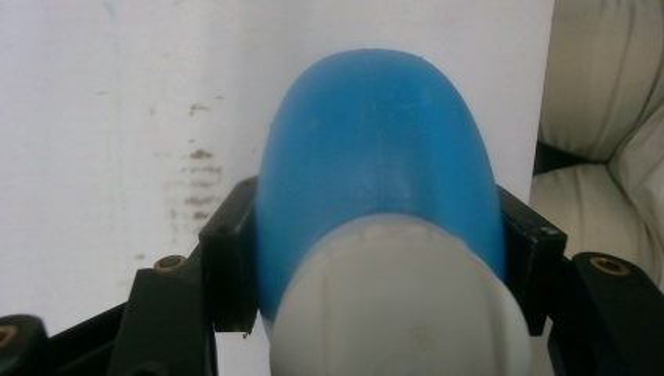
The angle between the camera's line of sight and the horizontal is 82°.
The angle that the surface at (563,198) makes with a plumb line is 39°.
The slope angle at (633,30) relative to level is 10°.
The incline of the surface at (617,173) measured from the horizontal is 75°.
